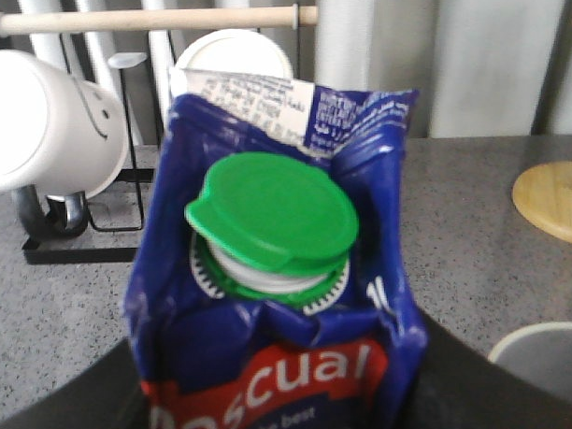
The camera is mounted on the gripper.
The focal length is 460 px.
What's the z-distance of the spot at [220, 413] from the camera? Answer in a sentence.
It's roughly 7.9 cm from the lens.
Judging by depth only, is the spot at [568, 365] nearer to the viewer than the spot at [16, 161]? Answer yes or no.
Yes
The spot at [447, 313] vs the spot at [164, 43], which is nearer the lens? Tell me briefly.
Looks like the spot at [447, 313].
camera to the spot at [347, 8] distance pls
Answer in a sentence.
That's 43.0 cm.
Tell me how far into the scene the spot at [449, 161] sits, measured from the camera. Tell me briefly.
Close to 48.0 cm.
